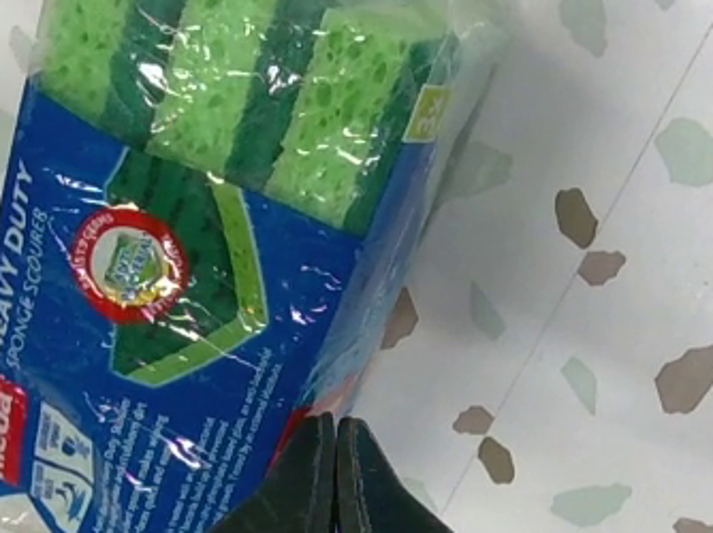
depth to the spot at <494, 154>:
8 inches
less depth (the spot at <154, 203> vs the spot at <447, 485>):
The spot at <154, 203>
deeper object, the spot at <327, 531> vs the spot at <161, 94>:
The spot at <161, 94>
